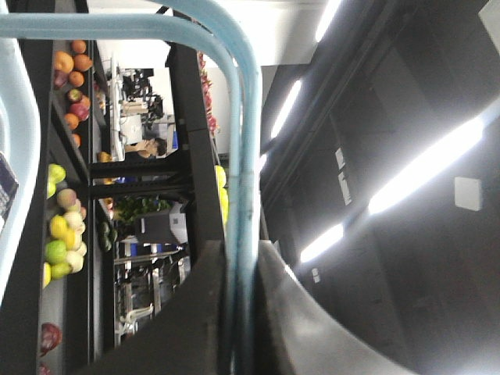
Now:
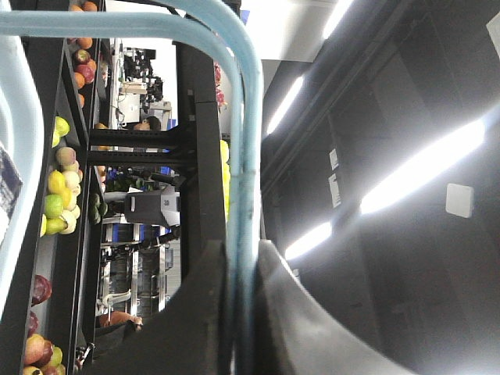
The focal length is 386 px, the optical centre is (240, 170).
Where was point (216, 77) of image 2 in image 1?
[206, 103]
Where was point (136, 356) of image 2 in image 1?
on the gripper
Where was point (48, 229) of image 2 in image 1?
[53, 274]
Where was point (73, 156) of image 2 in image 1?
[74, 197]
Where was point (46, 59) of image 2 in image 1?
hidden
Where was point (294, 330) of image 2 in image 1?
on the gripper
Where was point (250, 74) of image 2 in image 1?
moved
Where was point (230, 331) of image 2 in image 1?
on the gripper
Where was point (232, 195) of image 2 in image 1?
moved
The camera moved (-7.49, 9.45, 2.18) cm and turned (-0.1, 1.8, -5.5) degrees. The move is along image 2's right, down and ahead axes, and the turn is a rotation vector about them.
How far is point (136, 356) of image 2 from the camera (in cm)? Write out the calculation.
Match in image 1: it moves with the camera, so can't triangulate
Estimated depth ≈ 6.1 cm
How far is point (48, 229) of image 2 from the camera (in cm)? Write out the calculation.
Match in image 1: (53, 274)
Lens distortion: small
Without the rotation = (53, 274) rotated by (0.1, -1.8, 5.5) degrees = (29, 256)
Disparity in y = 256 − 229 = 27 px
Pixels from centre = 256 − 170 = 86 px
Depth = (focal length × move down − pixels from centre × move ahead) / disparity = (386 × 9.45 − 86 × 2.18) / 27 = (3647.7 − 187.48) / 27 = 3460.22 / 27 = 128.2 cm
